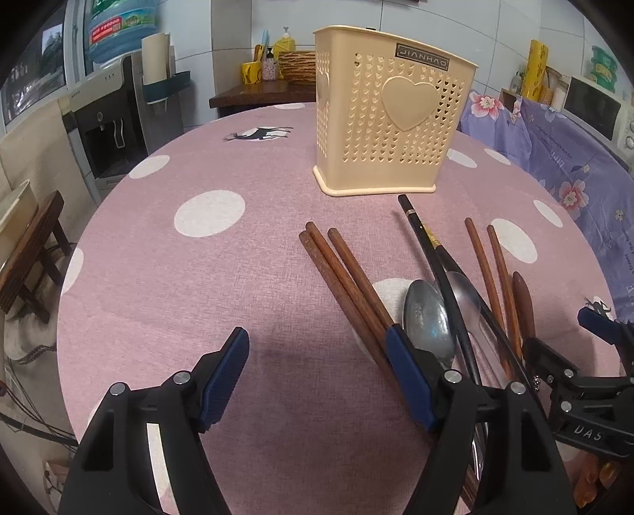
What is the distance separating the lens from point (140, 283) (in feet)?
0.489

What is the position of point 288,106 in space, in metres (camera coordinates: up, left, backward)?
(0.352, 0.064, -0.452)

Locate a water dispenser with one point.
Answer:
[107, 115]

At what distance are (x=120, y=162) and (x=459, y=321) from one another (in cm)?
98.4

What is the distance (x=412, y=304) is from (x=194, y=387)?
0.117 m

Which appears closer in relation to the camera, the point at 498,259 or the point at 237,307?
the point at 237,307

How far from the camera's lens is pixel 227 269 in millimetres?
162

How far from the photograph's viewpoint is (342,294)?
0.489 feet

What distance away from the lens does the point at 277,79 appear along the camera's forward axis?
80.9 centimetres

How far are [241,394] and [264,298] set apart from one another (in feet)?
0.201

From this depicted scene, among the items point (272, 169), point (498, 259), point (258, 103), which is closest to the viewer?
point (498, 259)

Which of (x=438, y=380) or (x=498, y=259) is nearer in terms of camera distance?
(x=438, y=380)

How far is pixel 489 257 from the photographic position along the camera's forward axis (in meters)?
0.182

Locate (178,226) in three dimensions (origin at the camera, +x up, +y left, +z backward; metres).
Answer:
(0.035, 0.124, -0.190)

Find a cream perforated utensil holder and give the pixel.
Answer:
[390, 119]

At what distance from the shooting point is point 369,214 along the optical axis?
207 mm

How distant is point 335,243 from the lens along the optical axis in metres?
0.178

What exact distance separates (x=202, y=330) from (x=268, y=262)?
65 mm

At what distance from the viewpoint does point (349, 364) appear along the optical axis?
124mm
